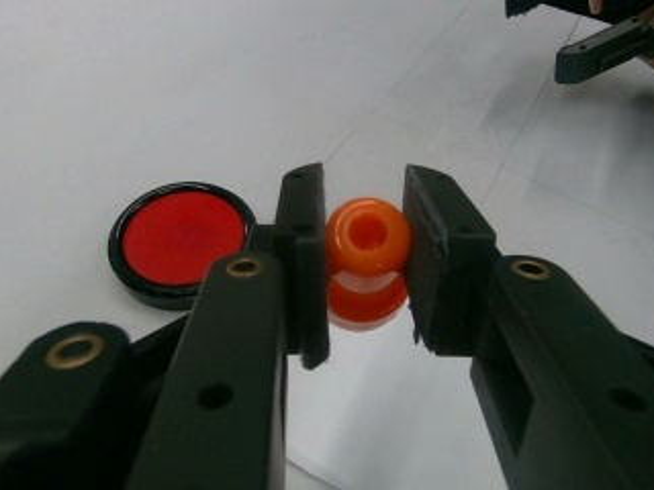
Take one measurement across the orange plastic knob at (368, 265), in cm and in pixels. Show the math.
Physical span ≈ 3.2 cm
Opposite edges: (368, 199), (368, 327)
Apparent span = 327 - 199 = 128 px
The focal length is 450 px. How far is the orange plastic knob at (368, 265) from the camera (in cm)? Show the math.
Distance = focal length · physical span / apparent span = 450 · 3.2 / 128 = 11.2 cm
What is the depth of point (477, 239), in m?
0.083
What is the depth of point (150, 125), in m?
0.270
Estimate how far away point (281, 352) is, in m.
0.064
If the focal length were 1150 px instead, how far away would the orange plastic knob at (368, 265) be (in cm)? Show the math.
Distance = focal length · physical span / apparent span = 1150 · 3.2 / 128 = 28.8 cm
